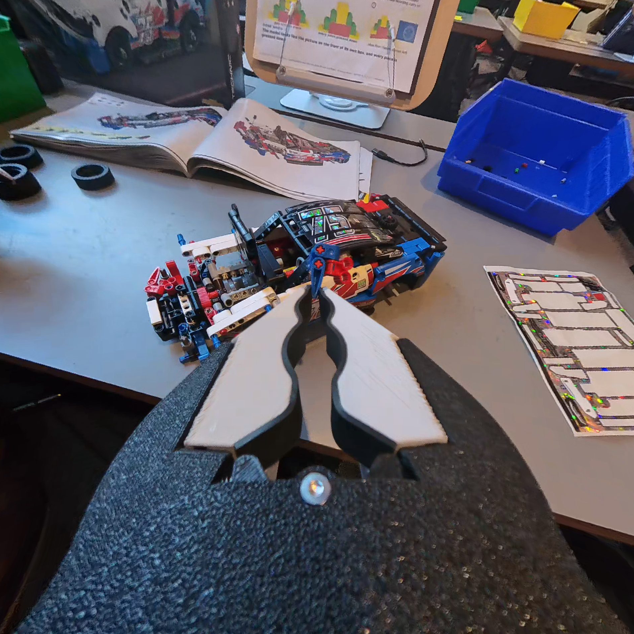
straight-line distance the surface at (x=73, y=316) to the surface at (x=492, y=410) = 384 millimeters.
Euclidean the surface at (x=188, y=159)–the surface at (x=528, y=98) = 619 millimeters.
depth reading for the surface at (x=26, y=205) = 319 millimeters.
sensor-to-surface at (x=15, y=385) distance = 281 millimeters.
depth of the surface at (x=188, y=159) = 365 millimeters.
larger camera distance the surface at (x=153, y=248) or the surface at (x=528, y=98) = The surface at (x=528, y=98).
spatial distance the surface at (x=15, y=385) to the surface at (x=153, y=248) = 199 millimeters.
